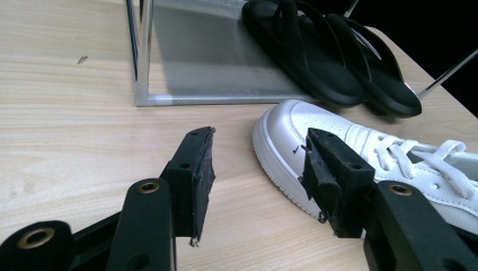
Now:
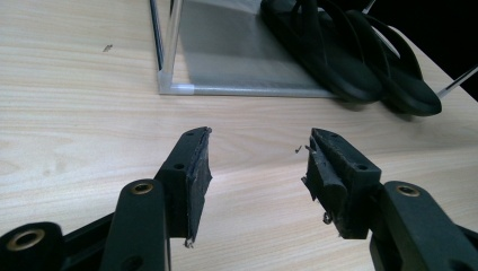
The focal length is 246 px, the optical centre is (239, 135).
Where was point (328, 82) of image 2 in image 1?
[309, 87]
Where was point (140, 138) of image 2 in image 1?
[115, 153]
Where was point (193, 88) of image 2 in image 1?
[171, 98]
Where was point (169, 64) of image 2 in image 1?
[143, 75]
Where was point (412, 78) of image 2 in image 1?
[392, 80]
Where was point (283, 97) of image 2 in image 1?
[265, 104]
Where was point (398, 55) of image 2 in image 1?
[379, 57]
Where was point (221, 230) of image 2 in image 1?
[199, 246]
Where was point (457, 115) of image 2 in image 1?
[437, 115]
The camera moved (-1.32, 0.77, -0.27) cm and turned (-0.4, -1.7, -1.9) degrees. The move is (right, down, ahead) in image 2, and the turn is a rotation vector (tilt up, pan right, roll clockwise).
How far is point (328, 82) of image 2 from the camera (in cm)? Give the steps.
In image 1: (309, 87)
Lens distortion: small
Corrected for the turn = (309, 87) rotated by (0.4, 1.7, 1.9) degrees = (319, 87)
Parallax in x = 319 - 328 = -9 px, too small to triangulate
Estimated depth ≈ 32.3 cm
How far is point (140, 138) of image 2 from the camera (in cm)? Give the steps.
In image 1: (115, 153)
Lens distortion: small
Corrected for the turn = (115, 153) rotated by (0.4, 1.7, 1.9) degrees = (124, 147)
Parallax in x = 124 - 140 = -16 px
Pixels from centre = 124 - 239 = -115 px
Depth = (focal length × move right - pixels from centre × move ahead) / parallax = (246 × (-1.32) - (-115) × (-0.27)) / (-16) = (-324.72 - 31.05) / (-16) = -355.77 / (-16) = 22.2 cm
